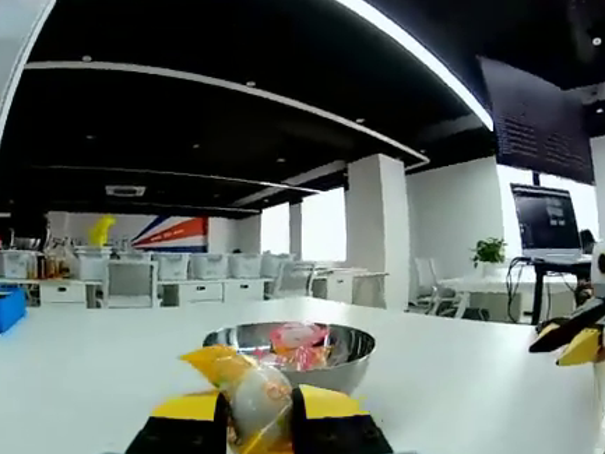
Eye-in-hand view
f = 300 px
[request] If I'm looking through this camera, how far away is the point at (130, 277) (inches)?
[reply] 78.7
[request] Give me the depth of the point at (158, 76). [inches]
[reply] 99.1
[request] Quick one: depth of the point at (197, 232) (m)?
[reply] 5.752
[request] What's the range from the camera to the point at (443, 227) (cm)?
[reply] 474.1
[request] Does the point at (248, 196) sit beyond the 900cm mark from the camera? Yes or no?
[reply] No
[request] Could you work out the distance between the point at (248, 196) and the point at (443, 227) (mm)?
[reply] 3817
